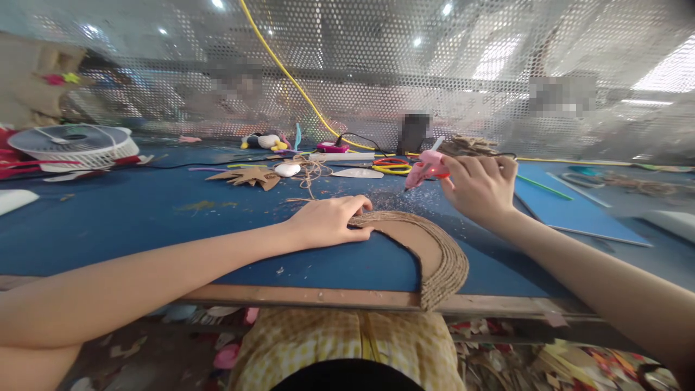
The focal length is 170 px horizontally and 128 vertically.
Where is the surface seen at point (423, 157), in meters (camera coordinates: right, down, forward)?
(0.120, -0.082, 0.279)

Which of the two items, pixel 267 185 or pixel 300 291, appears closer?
pixel 300 291

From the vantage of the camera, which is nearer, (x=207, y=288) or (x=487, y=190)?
(x=207, y=288)

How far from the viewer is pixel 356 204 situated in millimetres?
240

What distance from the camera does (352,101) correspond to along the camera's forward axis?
521 millimetres

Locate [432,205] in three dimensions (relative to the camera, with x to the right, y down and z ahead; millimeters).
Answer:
(167, 28, 346)

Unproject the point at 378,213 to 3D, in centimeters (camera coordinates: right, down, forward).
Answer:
(5.0, 4.3, 30.3)

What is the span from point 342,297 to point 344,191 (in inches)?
9.63

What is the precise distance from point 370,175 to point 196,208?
36.6 centimetres

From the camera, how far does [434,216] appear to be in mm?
314

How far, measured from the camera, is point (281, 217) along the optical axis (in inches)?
11.57

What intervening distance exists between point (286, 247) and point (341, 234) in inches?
2.77

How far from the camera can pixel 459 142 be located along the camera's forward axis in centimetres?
47.2

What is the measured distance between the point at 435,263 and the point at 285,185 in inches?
13.00

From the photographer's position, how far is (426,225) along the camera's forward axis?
283 millimetres

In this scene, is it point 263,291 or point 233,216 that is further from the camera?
point 233,216

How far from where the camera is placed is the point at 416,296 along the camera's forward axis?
0.643ft

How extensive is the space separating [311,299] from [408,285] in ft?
0.372

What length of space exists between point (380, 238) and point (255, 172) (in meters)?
0.327

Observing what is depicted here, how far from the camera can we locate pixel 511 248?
0.831 feet

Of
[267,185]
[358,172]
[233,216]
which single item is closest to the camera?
[233,216]

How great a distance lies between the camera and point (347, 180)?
1.356 feet

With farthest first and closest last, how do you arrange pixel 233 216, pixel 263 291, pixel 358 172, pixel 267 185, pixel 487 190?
1. pixel 358 172
2. pixel 267 185
3. pixel 233 216
4. pixel 487 190
5. pixel 263 291
